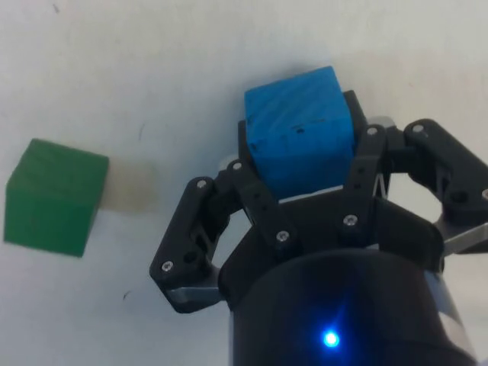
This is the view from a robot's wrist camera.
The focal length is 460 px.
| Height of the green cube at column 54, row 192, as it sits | 0.050 metres |
